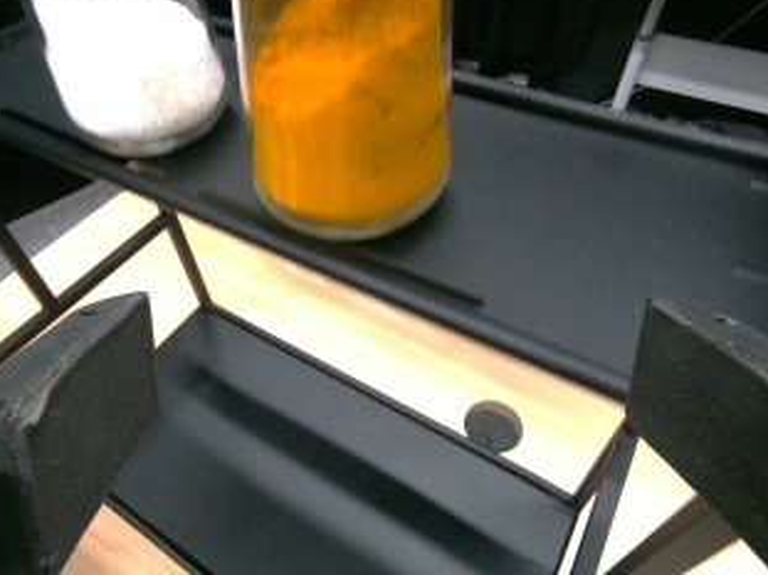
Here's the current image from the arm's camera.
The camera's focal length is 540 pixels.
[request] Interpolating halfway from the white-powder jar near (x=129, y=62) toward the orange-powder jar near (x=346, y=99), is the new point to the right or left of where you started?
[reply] right
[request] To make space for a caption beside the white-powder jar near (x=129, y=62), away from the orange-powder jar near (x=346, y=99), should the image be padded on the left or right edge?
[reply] left
